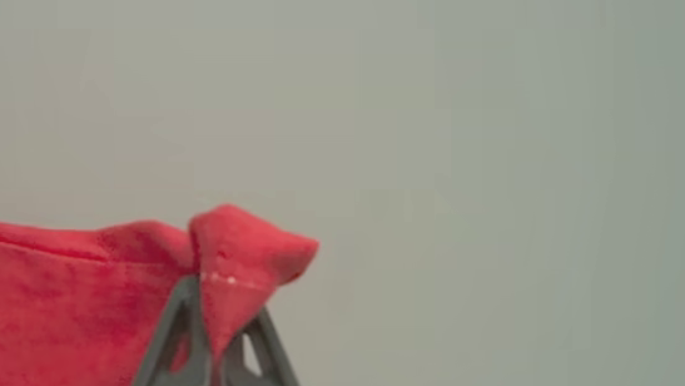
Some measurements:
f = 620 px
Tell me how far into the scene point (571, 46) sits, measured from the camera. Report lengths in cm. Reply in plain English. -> It's 32.6 centimeters away.
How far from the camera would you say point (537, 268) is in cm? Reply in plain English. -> Roughly 33.5 centimeters from the viewpoint.
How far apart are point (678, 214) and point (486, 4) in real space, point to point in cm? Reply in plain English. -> Straight line: 13.2 centimeters.
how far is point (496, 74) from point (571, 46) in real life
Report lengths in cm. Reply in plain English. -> approx 3.4 centimeters
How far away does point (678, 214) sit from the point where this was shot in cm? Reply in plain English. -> I'd estimate 32.7 centimeters.
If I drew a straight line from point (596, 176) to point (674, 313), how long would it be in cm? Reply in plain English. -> ~7.5 centimeters
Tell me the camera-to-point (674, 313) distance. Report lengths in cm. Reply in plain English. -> Point (674, 313) sits about 33.0 centimeters away.
